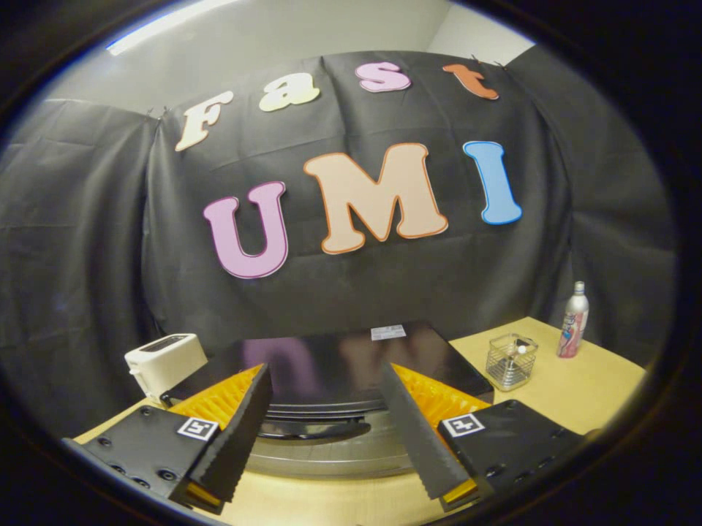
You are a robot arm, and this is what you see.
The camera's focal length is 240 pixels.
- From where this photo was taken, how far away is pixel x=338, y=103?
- Approximately 62.9 cm.
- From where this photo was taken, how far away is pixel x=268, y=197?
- Approximately 65.5 cm.
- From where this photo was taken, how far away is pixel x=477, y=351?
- Approximately 52.8 cm.
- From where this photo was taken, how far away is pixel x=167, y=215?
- Approximately 69.8 cm.
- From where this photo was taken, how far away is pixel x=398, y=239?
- Approximately 64.1 cm.
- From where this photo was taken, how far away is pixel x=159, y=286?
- Approximately 69.6 cm.
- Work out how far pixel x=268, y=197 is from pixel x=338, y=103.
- My estimate is 44.7 cm.
